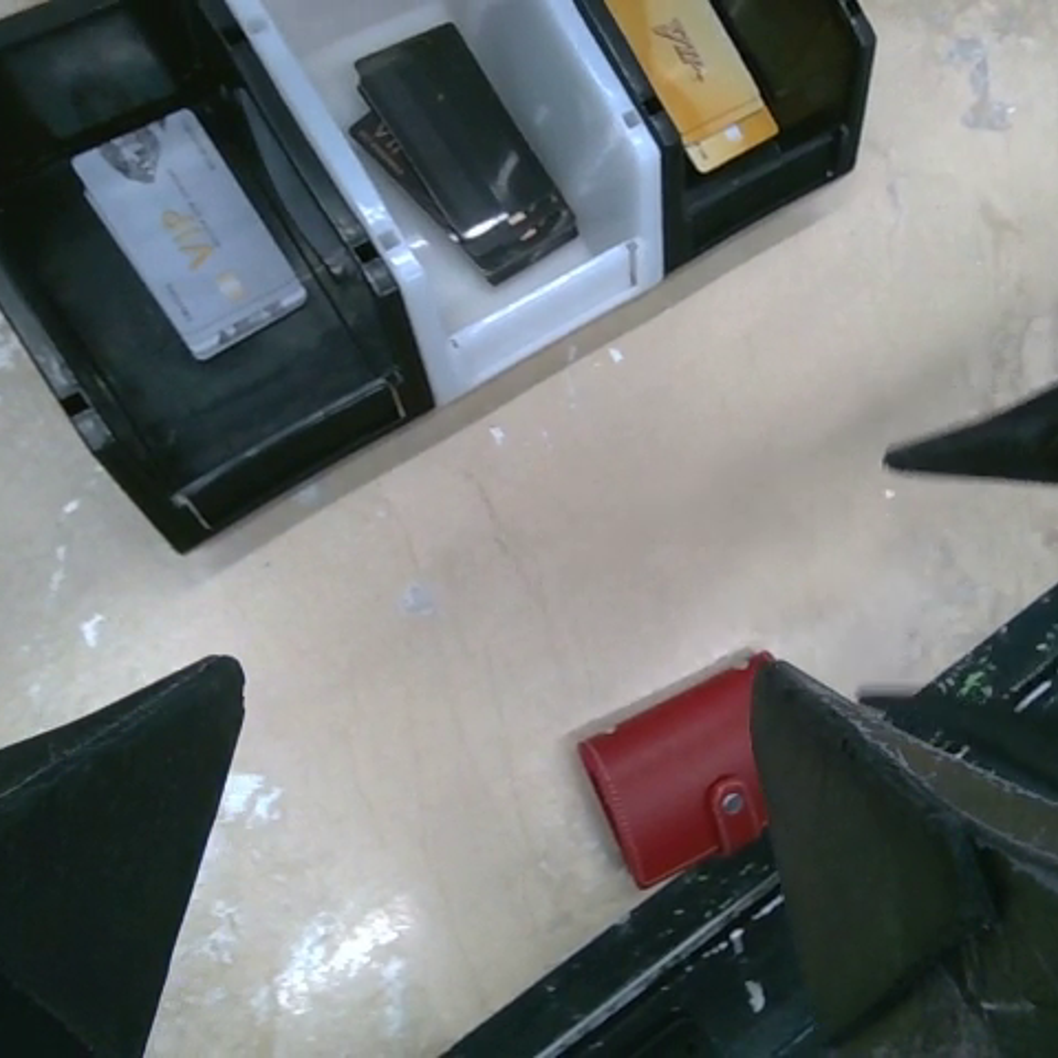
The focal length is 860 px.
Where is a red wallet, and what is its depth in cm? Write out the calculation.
Pixel: (673, 772)
Edges: (668, 701), (741, 847)
Span in the image = sqrt((741 - 668)^2 + (847 - 701)^2) = 163 px
Physical span ≈ 7.5 cm
Depth = focal length * physical span / span in the image = 860 * 7.5 / 163 = 39.6 cm
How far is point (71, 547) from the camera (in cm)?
35.2
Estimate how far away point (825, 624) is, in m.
0.439
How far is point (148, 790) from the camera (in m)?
0.112
